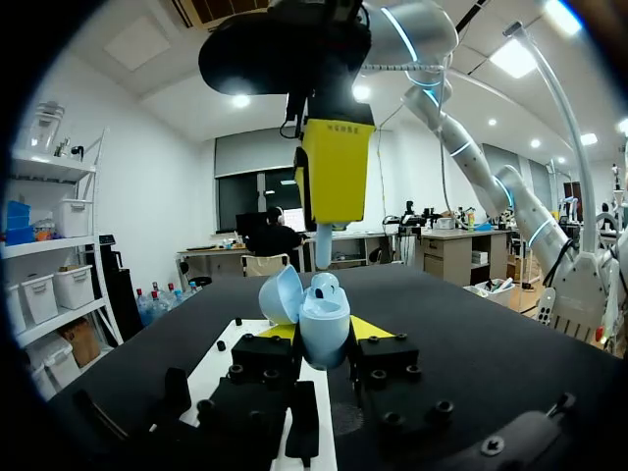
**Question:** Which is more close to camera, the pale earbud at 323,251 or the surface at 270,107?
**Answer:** The pale earbud at 323,251.

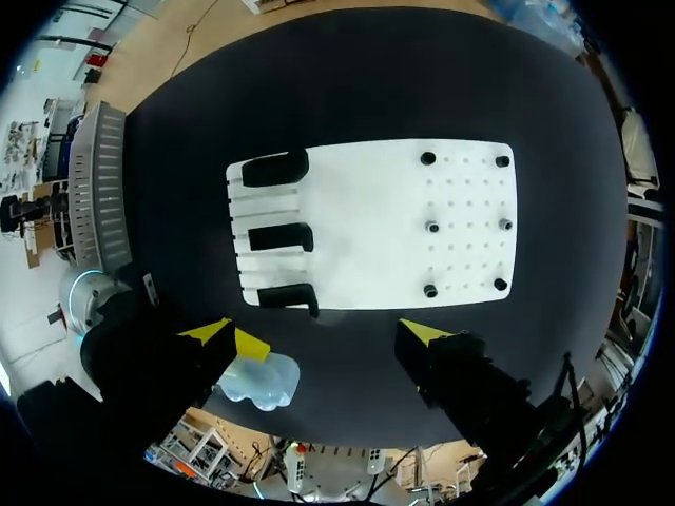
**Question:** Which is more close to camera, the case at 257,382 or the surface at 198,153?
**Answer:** The case at 257,382.

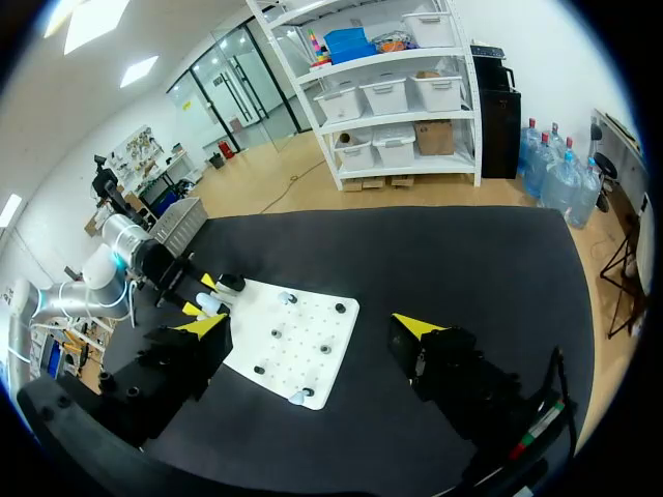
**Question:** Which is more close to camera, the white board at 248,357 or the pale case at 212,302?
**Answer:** The white board.

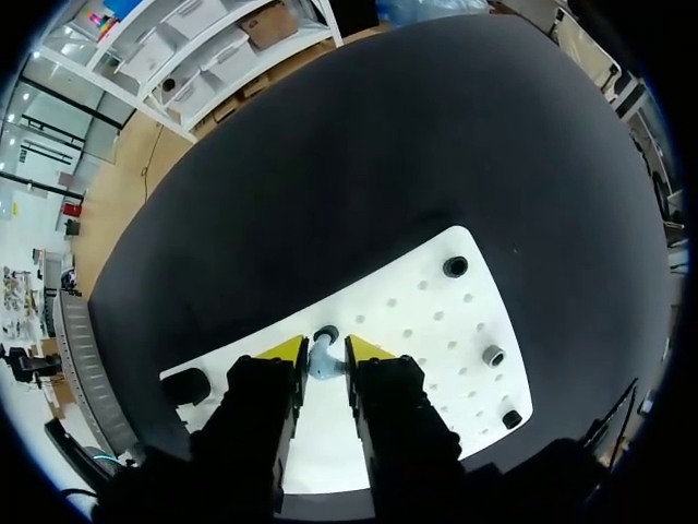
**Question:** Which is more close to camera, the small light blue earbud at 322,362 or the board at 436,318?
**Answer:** The small light blue earbud.

